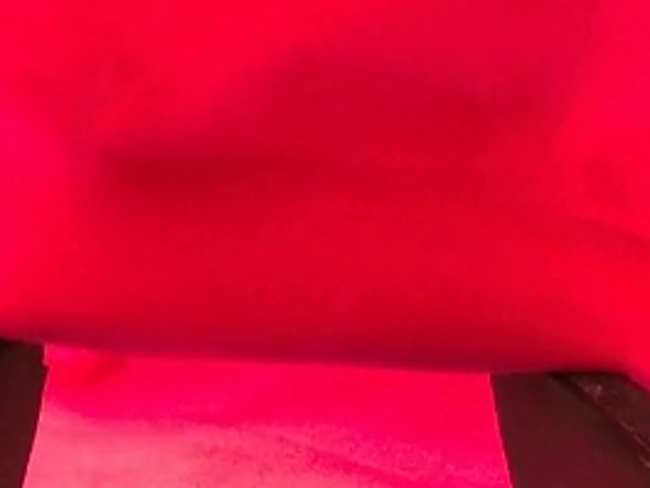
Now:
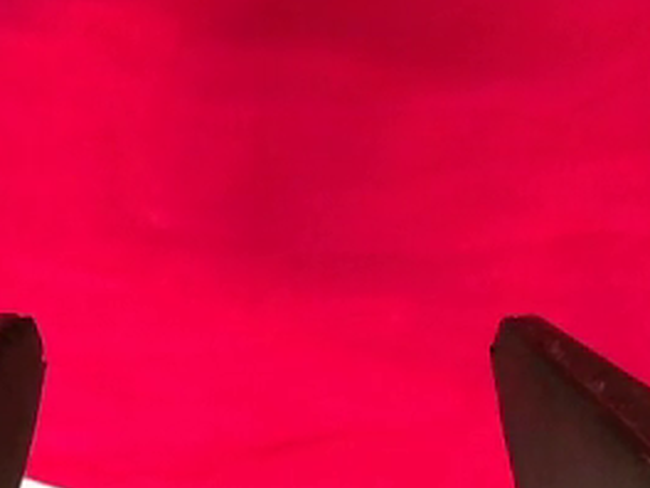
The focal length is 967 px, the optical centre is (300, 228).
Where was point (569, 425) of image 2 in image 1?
on the gripper
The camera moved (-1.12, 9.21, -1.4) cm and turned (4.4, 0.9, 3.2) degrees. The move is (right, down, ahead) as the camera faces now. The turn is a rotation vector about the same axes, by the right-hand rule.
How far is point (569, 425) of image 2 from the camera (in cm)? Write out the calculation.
Same point in image 1: it moves with the camera, so can't triangulate
Depth ~ 11.1 cm
